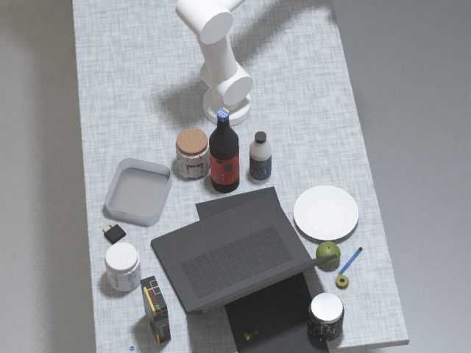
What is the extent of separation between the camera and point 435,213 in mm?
4132

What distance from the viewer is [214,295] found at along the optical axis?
3.080 meters

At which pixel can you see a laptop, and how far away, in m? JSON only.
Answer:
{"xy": [232, 254], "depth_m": 3.145}

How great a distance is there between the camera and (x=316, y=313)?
2942 millimetres

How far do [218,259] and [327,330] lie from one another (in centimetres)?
35.1

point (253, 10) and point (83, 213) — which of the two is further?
point (83, 213)

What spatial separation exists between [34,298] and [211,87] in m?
1.086

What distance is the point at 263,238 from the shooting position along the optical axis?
3.170 m

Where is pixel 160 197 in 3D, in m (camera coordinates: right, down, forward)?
(-0.196, 0.055, 3.259)

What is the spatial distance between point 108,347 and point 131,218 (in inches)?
14.25

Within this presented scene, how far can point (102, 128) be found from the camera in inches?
133.60

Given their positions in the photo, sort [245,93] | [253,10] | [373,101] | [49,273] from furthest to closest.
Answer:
[373,101]
[49,273]
[253,10]
[245,93]

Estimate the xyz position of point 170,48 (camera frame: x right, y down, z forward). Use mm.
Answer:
(-187, -366, 3550)

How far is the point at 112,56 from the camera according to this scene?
11.607 ft

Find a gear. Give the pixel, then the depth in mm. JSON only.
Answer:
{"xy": [341, 279], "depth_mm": 3107}

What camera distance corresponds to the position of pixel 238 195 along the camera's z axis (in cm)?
326.2

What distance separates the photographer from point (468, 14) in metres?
4.628

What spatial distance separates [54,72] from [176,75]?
3.669ft

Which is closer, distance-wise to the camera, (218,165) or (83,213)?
(218,165)
